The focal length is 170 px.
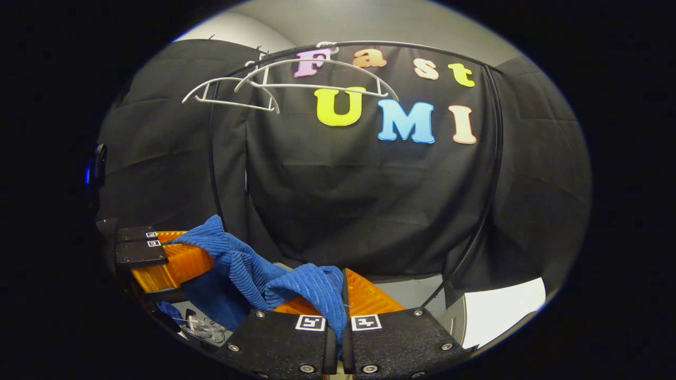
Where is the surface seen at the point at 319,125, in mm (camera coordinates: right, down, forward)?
(-113, -440, 888)

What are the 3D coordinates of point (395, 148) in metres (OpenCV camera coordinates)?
(0.313, -0.287, 0.864)

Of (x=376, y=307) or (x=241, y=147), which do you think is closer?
(x=376, y=307)

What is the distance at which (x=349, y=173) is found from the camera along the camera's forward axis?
91.2 centimetres

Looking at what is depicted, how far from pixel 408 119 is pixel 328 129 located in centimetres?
47.0

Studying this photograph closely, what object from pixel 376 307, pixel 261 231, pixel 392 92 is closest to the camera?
pixel 376 307

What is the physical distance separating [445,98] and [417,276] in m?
1.388

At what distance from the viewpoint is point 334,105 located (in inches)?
34.61

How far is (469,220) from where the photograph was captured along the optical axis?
2.836 ft

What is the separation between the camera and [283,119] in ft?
2.950

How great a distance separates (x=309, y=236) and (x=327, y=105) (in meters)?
0.915

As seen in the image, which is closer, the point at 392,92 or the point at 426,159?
the point at 392,92

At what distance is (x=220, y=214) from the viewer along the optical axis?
0.511 m

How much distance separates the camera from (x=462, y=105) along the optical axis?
0.725m

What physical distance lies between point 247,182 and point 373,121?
2.935ft

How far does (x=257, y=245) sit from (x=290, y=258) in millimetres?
268

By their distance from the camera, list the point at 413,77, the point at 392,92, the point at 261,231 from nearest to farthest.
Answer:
the point at 392,92
the point at 413,77
the point at 261,231

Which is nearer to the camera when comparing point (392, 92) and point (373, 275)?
point (392, 92)

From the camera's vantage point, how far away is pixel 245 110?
2.837ft

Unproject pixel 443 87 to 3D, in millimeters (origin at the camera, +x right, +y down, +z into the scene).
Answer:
(680, -786, 719)

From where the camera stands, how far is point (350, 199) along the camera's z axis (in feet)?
3.026

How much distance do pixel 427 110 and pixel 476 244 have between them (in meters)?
1.005

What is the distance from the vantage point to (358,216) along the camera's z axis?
0.927 m
